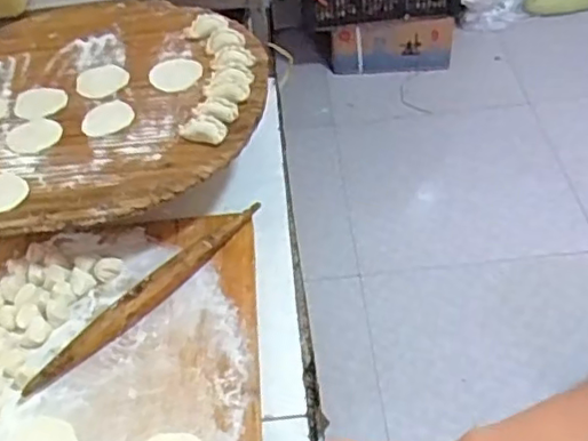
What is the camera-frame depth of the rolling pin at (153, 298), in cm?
77.6
